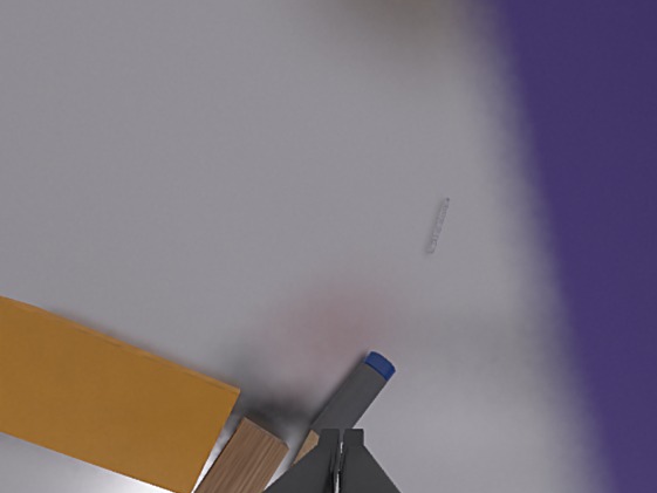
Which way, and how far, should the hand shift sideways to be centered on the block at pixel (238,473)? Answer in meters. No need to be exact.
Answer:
0.06 m to the left
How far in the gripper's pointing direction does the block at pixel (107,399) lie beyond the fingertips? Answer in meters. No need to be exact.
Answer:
0.06 m
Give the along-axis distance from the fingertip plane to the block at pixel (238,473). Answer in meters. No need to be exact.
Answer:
0.08 m
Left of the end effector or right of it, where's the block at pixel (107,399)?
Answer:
Left
